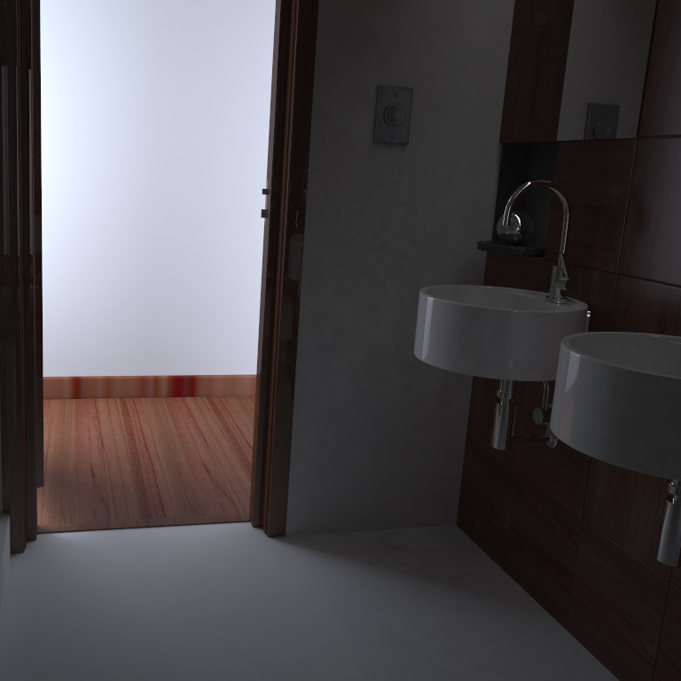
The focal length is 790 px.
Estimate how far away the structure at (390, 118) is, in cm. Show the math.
Edges: (395, 86), (391, 143)
True span ≈ 16.8 cm
Apparent span = √((395 - 391)² + (143 - 86)²) = 57 px
Distance = focal length × true span / apparent span = 790 × 16.8 / 57 = 232.8 cm
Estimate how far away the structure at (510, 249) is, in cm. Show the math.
Edges: (476, 244), (544, 252)
True span ≈ 20.1 cm
Apparent span = √((544 - 476)² + (252 - 244)²) = 68 px
Distance = focal length × true span / apparent span = 790 × 20.1 / 68 = 233.5 cm
